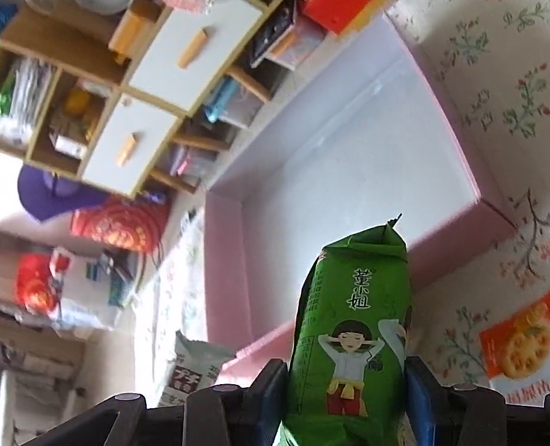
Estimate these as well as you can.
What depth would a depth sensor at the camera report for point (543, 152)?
21.9 centimetres
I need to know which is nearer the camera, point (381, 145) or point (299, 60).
point (381, 145)
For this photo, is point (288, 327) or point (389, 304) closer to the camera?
point (389, 304)
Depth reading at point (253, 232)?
44.4 centimetres
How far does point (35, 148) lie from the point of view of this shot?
128.1 centimetres
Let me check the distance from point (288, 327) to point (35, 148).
130.7 centimetres
